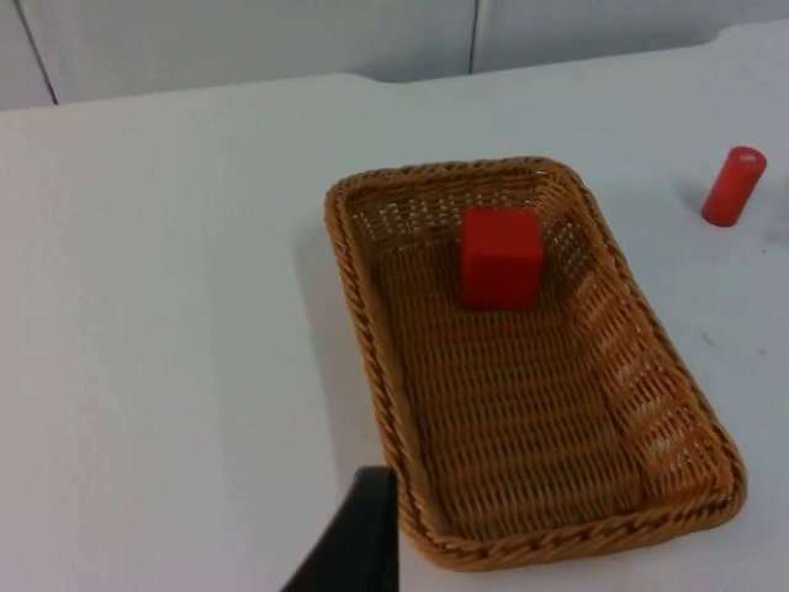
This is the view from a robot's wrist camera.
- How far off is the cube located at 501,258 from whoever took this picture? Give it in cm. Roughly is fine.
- Maybe 49 centimeters.
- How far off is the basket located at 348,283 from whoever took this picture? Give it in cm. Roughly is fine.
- Maybe 47 centimeters.
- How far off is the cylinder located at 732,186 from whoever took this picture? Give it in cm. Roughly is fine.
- Maybe 59 centimeters.
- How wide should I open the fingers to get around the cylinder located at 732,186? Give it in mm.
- About 28 millimeters.
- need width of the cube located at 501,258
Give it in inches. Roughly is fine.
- Just about 2 inches.
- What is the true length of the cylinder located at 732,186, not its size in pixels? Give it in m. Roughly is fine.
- Maybe 0.07 meters.
